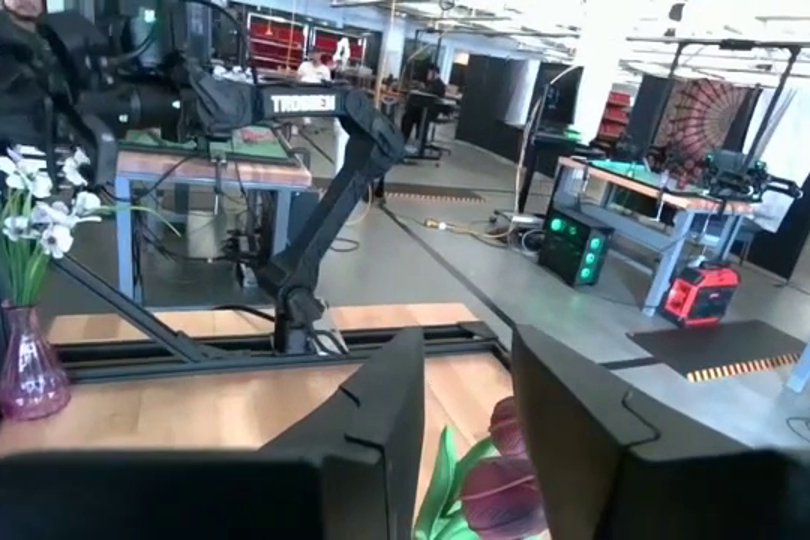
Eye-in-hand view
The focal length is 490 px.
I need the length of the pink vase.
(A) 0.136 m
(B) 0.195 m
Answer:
(A)
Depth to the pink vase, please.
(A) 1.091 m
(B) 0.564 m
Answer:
(B)
